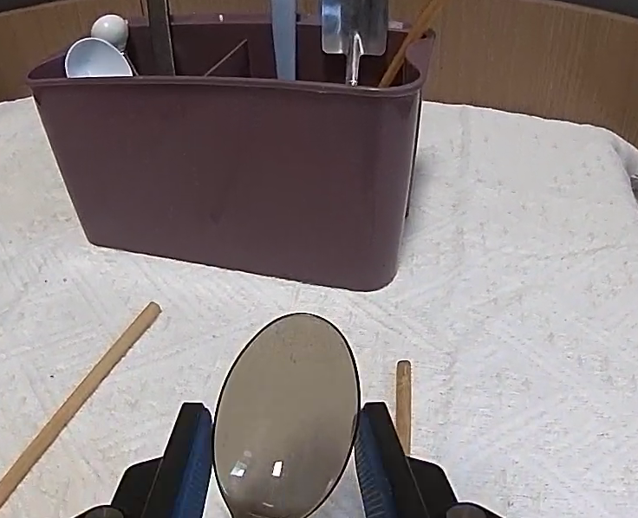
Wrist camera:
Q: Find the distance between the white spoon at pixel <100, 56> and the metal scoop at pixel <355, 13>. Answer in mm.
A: 136 mm
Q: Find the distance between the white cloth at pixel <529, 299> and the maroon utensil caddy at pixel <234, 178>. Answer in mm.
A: 152 mm
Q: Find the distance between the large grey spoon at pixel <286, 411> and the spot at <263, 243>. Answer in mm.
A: 139 mm
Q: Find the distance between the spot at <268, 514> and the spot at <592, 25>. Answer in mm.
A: 396 mm
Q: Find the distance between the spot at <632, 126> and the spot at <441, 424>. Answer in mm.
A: 332 mm
